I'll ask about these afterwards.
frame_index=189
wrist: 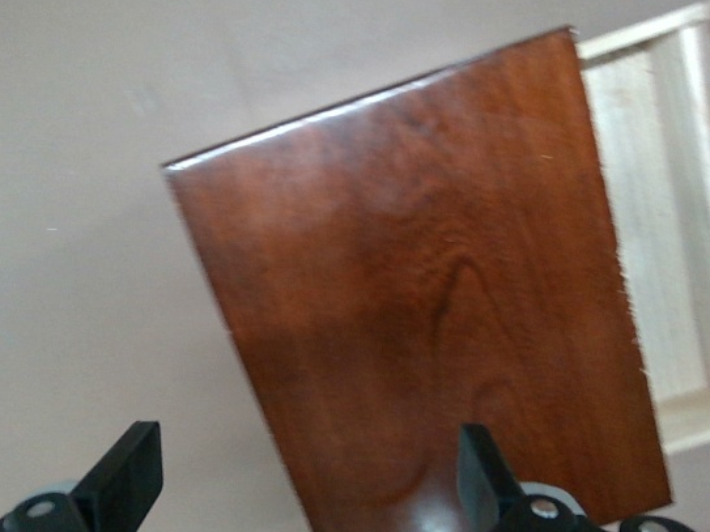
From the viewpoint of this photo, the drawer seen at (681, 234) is 0.42m away.
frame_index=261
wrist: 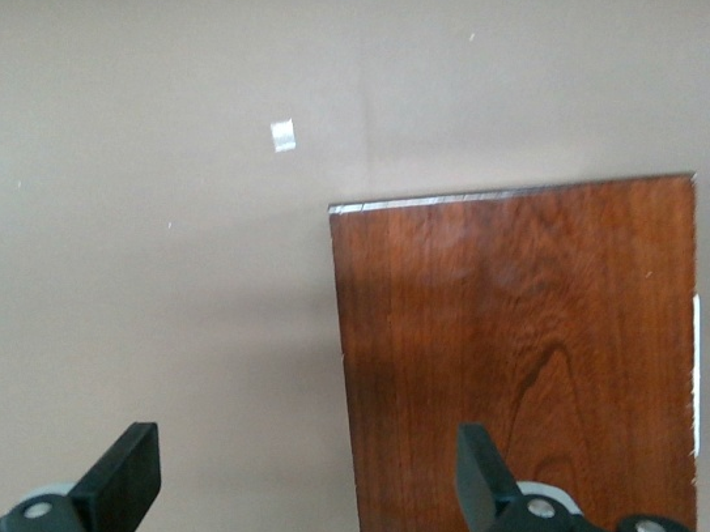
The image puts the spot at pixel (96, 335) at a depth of 0.59m.
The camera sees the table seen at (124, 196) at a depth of 0.57m.
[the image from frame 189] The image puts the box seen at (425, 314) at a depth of 0.33m.
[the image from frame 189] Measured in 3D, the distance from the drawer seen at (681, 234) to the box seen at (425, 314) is 0.25m.
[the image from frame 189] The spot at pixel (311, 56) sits 0.48m from the camera.
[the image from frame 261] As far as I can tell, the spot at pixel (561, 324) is 0.37m from the camera.
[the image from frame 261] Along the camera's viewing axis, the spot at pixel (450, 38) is 0.54m out.
